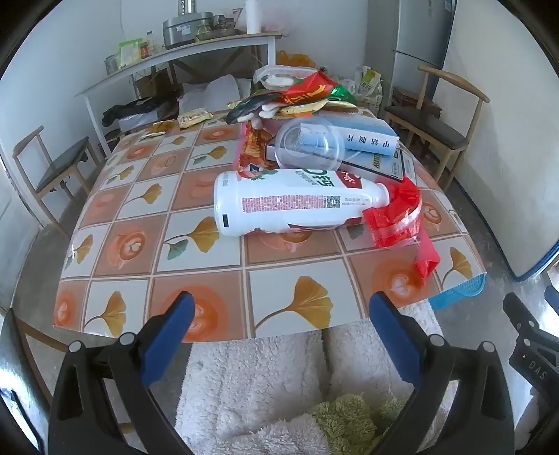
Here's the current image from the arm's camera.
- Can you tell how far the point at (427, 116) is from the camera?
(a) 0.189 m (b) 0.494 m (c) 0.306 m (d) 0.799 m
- d
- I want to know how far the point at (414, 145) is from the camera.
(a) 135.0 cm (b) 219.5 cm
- a
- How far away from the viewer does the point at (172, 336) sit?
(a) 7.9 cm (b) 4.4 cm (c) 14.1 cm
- a
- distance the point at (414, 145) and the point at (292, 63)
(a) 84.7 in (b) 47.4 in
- b
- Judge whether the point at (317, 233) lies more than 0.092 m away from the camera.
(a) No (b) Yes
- b
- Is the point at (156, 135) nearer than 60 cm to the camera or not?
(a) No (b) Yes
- b
